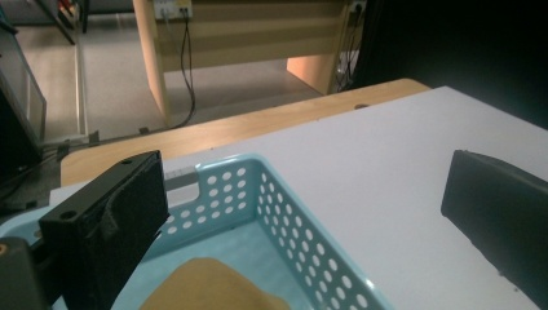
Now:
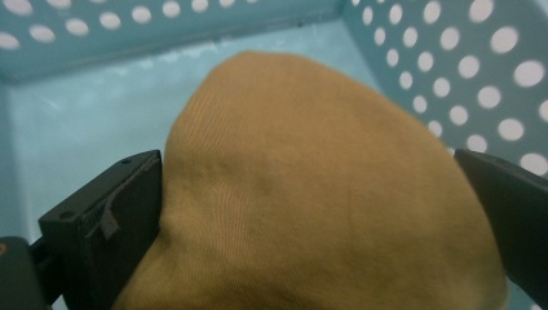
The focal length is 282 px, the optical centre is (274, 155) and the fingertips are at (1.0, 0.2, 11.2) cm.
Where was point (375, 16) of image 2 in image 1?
[269, 220]
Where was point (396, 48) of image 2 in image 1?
[281, 237]
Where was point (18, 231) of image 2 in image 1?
out of view
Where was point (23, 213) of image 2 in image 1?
out of view
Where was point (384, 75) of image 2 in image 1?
[281, 251]
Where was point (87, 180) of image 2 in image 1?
out of view
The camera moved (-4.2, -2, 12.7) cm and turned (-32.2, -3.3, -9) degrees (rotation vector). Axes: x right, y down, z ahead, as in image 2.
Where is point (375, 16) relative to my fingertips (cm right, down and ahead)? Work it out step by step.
Same point in image 1: (269, 220)
Lens distortion: small
Without the rotation = (269, 220) rotated by (32.2, 3.3, 9) degrees = (288, 57)
Parallax in x = 288 - 375 = -87 px
Pixels from centre = 288 - 274 = 14 px
Depth = (focal length * move right - pixels from centre * move ahead) / parallax = (282 * (-4.2) - 14 * 12.7) / (-87) = (-1184.4 - 177.8) / (-87) = -1362.2 / (-87) = 15.7 cm
Right of the camera ≈ 5.7 cm
Down from the camera ≈ -7.8 cm
Offset = (right, down, depth) - fingertips = (5.7, -7.8, 15.7) - (1.0, 0.2, 11.2) = (4.7, -8.0, 4.5) cm
Is that point where the fingertips would close? no
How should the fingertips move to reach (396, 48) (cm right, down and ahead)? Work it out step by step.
Same point in image 1: (281, 237)
Lens distortion: small
Without the rotation = (281, 237) rotated by (32.2, 3.3, 9) degrees = (297, 76)
Parallax in x = 297 - 396 = -99 px
Pixels from centre = 297 - 274 = 23 px
Depth = (focal length * move right - pixels from centre * move ahead) / parallax = (282 * (-4.2) - 23 * 12.7) / (-99) = (-1184.4 - 292.1) / (-99) = -1476.5 / (-99) = 14.9 cm
Right of the camera = (x - centre x) * depth / focal length = (396 - 274) * 14.9 / 282 = 6.4 cm
Down from the camera = (y - centre y) * depth / focal length = (48 - 155) * 14.9 / 282 = -5.7 cm
Offset = (right, down, depth) - fingertips = (6.4, -5.7, 14.9) - (1.0, 0.2, 11.2) = (5.4, -5.9, 3.7) cm
Is that point where the fingertips would close? no
